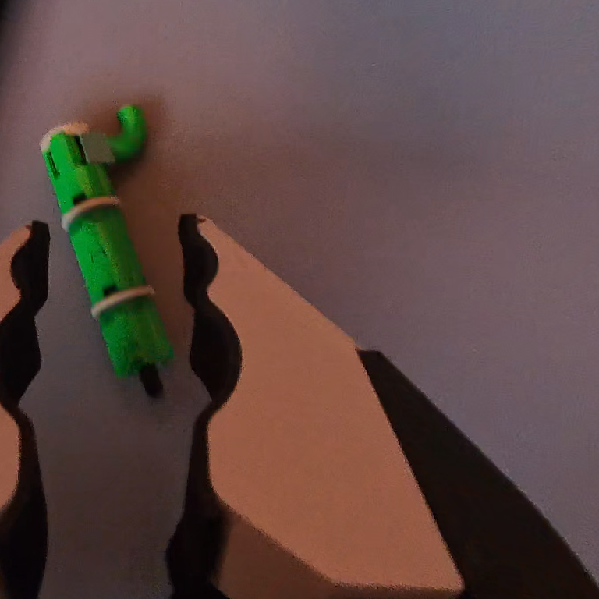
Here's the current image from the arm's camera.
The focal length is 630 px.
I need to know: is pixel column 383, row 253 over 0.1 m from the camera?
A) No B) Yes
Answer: B) Yes
